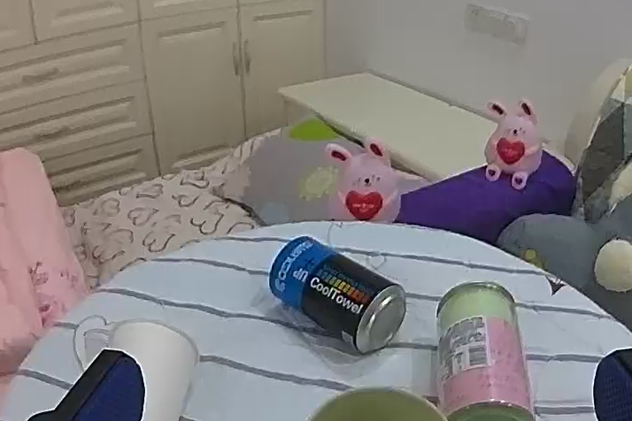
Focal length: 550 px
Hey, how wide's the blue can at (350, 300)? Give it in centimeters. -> Probably around 6.1 centimeters.
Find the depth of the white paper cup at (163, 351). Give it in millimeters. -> The depth is 365 millimeters.
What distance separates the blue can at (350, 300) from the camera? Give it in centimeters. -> About 43.4 centimeters.
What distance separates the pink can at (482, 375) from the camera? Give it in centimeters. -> It's roughly 34.6 centimeters from the lens.
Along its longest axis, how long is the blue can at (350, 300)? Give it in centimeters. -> About 12.4 centimeters.
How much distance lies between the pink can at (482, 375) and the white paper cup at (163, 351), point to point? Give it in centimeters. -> I'd say 22.5 centimeters.
